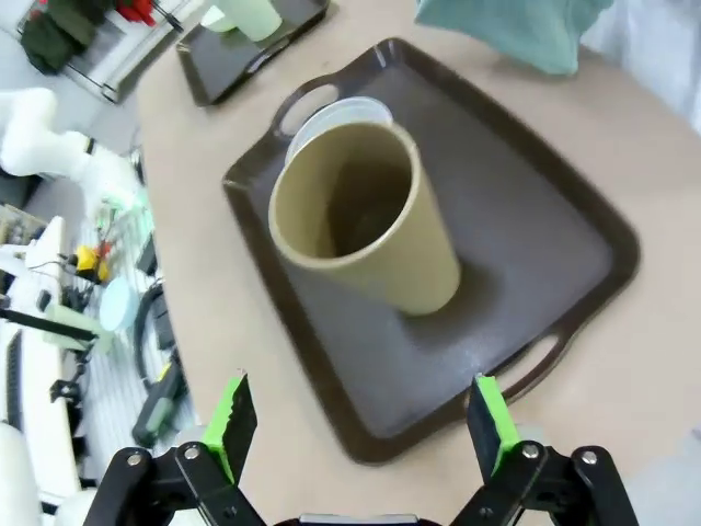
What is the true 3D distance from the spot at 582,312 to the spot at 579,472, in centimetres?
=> approx. 21.9 cm
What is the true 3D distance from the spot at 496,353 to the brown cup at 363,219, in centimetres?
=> approx. 14.8 cm
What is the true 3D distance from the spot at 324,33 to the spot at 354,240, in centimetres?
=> approx. 40.7 cm
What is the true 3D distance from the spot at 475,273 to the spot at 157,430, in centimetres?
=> approx. 58.0 cm
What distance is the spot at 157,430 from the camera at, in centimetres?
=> approx. 58.6 cm
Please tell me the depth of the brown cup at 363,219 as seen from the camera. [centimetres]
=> approx. 30.5 cm
